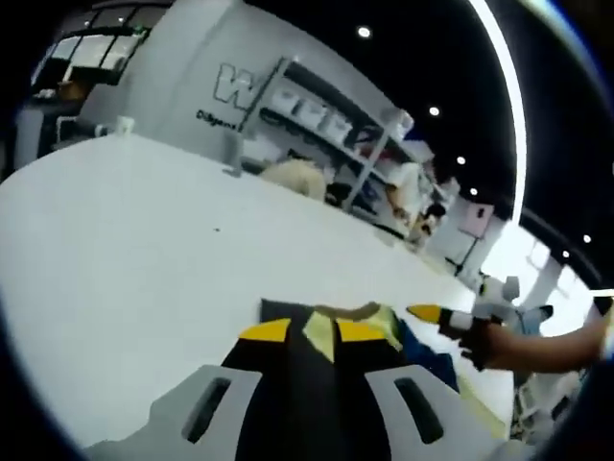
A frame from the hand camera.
Comparing the big white table at pixel [144, 250] and the surface at [335, 254], the smaller distance from the camera belongs to the big white table at pixel [144, 250].
The depth gap between the surface at [282, 243] and the farther surface at [195, 171] is 17.1 centimetres.
The camera sees the surface at [200, 303] at a depth of 17.1 centimetres.
